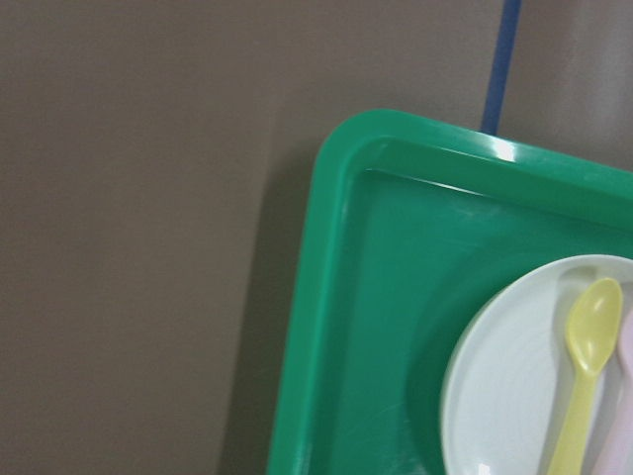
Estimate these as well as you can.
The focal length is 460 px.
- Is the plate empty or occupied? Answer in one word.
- Occupied
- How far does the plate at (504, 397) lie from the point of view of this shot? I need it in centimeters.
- Close to 24.9 centimeters.
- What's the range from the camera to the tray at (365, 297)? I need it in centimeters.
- It's about 24.7 centimeters away.
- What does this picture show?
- A green tray on a brown surface holds a white plate with a yellow spoon and a pale pink utensil on it, and a blue strip runs along the surface behind the tray.
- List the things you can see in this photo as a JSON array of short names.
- ["green tray", "white plate", "yellow spoon", "pale pink utensil", "blue strip", "brown surface"]
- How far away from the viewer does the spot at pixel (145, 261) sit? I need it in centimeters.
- Roughly 22.6 centimeters from the viewpoint.
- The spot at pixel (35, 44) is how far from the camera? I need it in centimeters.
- That's 21.6 centimeters.
